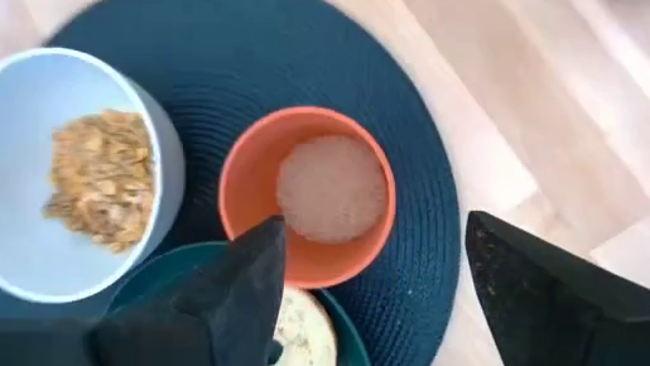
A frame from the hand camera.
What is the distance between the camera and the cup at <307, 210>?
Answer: About 10.9 inches.
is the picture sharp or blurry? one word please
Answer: blurry
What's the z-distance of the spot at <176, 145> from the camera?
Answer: About 10.1 inches.
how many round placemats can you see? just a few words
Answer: just one
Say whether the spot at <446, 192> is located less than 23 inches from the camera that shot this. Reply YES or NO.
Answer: YES.
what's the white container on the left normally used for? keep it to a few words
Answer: holding food, like cereal
